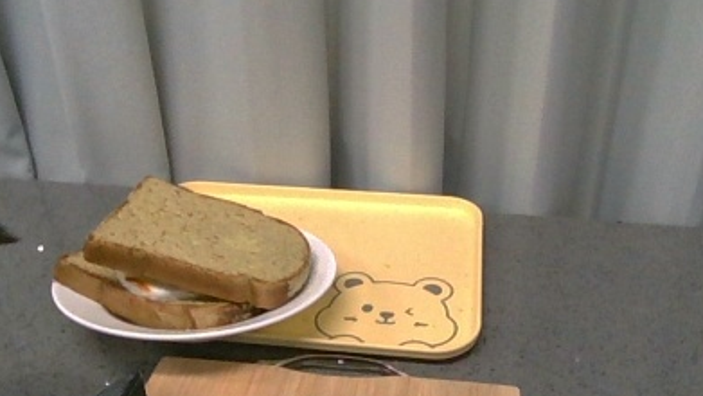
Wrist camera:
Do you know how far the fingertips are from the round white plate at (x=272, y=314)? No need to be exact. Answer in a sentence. The round white plate at (x=272, y=314) sits 38 centimeters from the gripper's fingertips.
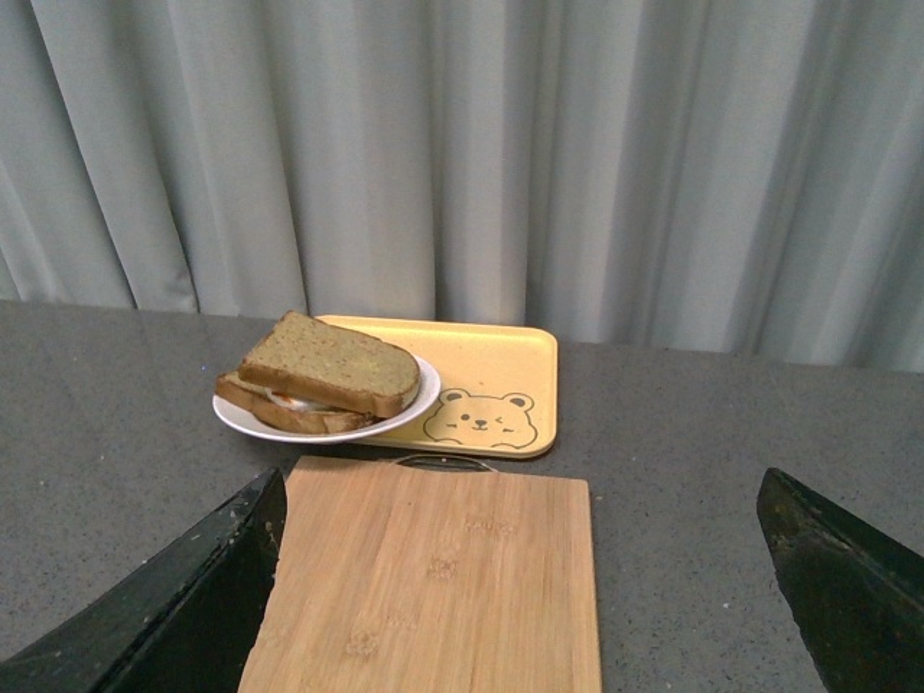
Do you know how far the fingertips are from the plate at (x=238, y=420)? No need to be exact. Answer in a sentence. The plate at (x=238, y=420) sits 43 centimeters from the gripper's fingertips.
